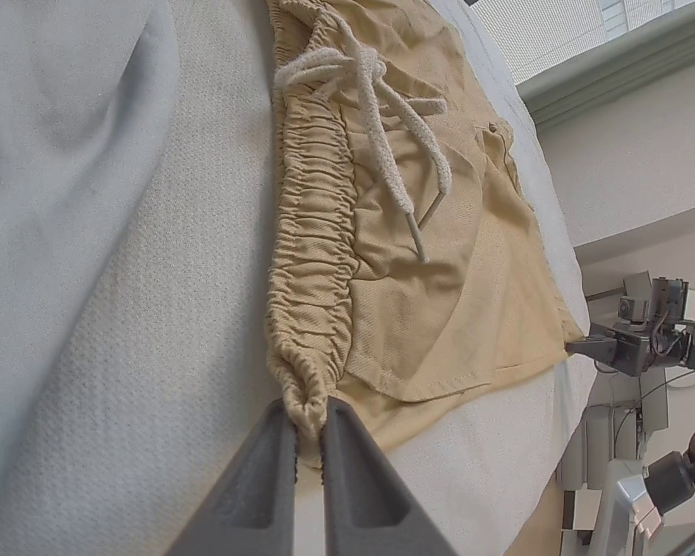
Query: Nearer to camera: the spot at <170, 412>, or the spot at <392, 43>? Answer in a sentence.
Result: The spot at <170, 412> is in front.
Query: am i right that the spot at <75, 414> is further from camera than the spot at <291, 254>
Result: no
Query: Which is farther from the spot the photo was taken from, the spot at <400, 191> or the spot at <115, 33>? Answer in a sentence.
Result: The spot at <400, 191> is the more distant one.
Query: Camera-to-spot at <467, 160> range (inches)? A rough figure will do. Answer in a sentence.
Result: The camera is 7 inches from the spot at <467, 160>.
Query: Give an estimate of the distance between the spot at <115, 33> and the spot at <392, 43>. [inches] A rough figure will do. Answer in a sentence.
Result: I'd say 7 inches.
